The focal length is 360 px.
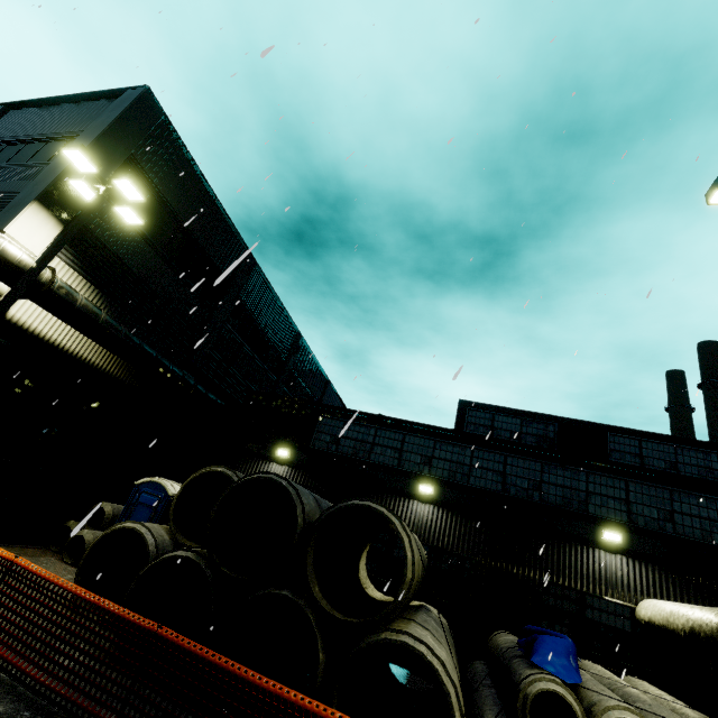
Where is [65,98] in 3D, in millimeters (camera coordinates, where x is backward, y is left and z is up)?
(-14438, 11798, 10490)

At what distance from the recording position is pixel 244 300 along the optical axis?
800 inches

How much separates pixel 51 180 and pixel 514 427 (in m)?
19.7

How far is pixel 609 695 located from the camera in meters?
6.32

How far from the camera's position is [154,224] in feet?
47.5

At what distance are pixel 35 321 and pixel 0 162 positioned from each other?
7.32m

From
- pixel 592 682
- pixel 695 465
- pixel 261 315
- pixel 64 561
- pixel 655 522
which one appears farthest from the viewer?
pixel 261 315

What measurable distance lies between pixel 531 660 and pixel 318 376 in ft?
85.2

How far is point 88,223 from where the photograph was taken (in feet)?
39.5

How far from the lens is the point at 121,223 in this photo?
13.1 meters

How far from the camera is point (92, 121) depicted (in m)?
13.0

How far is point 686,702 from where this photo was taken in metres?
9.47

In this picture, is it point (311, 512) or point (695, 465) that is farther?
point (695, 465)

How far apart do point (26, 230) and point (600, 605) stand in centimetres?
2024

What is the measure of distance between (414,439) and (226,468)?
772 centimetres

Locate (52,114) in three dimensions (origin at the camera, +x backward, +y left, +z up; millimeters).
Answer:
(-14281, 12206, 9707)

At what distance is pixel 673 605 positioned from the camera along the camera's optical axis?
9.20 m

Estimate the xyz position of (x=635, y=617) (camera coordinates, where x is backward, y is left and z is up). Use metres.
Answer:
(-10.53, -8.11, -7.59)

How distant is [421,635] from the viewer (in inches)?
232

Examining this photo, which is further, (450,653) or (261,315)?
(261,315)

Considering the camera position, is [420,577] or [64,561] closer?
[420,577]

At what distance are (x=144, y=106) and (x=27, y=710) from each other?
16490 millimetres

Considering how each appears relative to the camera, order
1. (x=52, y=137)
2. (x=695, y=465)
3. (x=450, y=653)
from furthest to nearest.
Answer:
1. (x=695, y=465)
2. (x=52, y=137)
3. (x=450, y=653)
